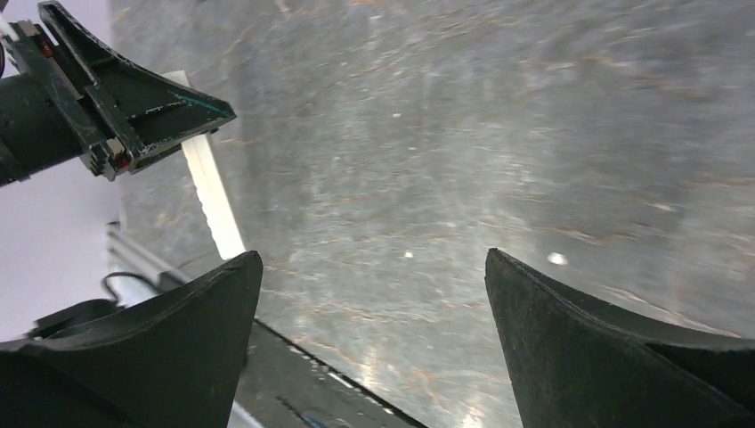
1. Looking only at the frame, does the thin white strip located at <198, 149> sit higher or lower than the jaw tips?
higher
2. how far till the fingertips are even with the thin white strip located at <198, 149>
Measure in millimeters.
around 138 millimeters
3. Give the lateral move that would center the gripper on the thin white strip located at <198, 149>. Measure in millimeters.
left by 131 millimeters
